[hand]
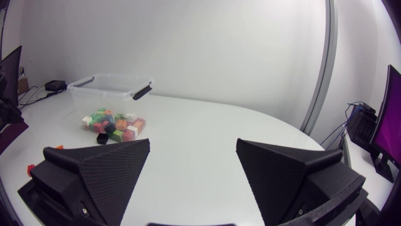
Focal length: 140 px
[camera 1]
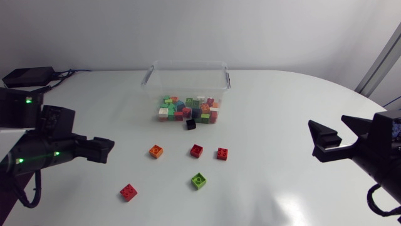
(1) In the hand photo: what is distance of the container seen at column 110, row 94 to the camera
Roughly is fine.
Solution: about 307 millimeters
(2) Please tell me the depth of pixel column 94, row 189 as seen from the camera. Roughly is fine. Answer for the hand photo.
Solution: about 41 millimeters
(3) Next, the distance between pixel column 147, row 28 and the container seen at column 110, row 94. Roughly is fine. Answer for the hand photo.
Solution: about 523 millimeters
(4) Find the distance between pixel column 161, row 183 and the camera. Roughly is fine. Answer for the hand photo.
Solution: about 297 millimeters
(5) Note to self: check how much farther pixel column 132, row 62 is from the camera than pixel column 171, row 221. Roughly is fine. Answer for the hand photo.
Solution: about 531 millimeters
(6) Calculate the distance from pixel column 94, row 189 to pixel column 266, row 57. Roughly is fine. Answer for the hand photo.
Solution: about 810 millimeters
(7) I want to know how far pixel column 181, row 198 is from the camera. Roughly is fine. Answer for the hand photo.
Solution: about 266 millimeters
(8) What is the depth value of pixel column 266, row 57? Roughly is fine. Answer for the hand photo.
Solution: about 666 millimeters
